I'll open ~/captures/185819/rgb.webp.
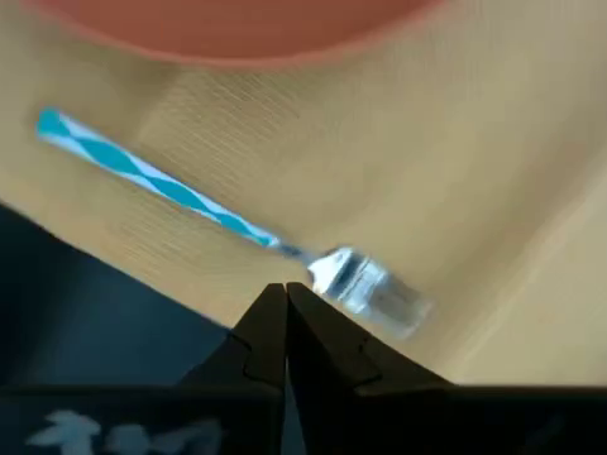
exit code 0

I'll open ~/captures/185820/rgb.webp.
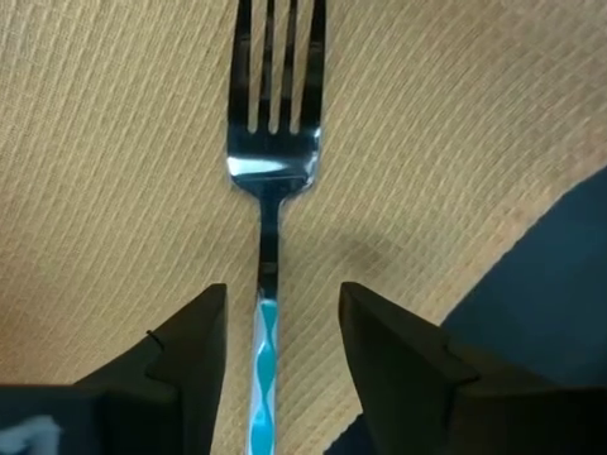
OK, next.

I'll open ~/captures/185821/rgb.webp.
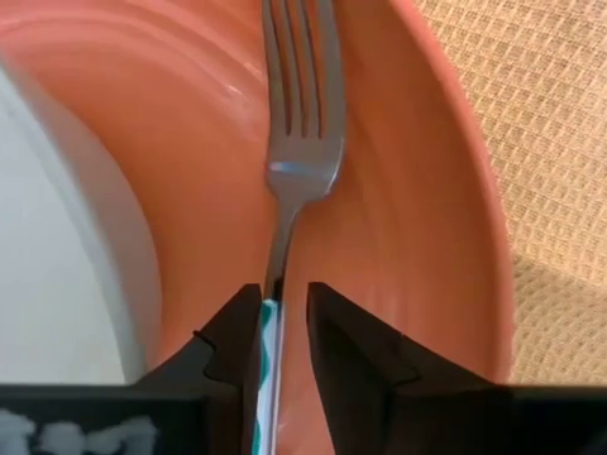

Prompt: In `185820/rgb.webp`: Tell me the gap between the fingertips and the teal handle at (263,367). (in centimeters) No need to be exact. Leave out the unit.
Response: 2

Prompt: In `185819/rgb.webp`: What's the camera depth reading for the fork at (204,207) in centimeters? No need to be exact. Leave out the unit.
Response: 17

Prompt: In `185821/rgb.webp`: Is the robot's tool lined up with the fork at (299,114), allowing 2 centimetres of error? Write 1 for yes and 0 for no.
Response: 0

